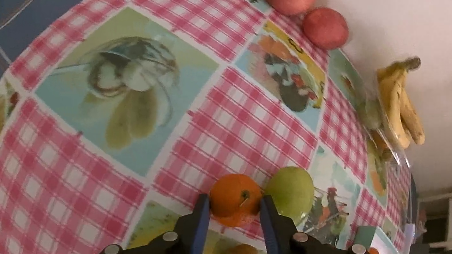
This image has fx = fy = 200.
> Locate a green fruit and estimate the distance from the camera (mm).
(291,193), 134 millimetres
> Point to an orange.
(235,199)
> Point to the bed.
I don't see the bed anywhere in the frame.
